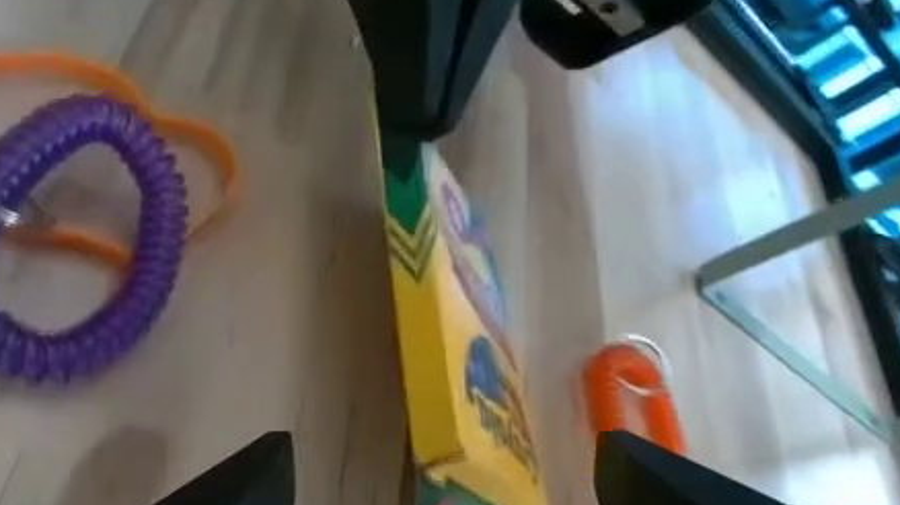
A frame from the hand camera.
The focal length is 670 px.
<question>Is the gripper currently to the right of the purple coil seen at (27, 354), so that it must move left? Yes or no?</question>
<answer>yes</answer>
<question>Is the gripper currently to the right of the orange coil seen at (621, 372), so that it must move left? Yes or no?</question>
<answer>no</answer>
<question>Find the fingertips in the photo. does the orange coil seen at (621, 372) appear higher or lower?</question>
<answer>higher</answer>
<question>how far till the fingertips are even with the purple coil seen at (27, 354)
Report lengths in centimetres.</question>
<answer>1.2</answer>
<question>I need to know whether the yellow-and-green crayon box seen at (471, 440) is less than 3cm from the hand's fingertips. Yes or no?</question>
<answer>yes</answer>
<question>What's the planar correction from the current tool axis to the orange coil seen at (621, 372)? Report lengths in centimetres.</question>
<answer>right: 7.0; down: 4.2</answer>
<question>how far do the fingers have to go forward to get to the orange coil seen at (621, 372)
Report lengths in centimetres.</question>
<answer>12.6</answer>
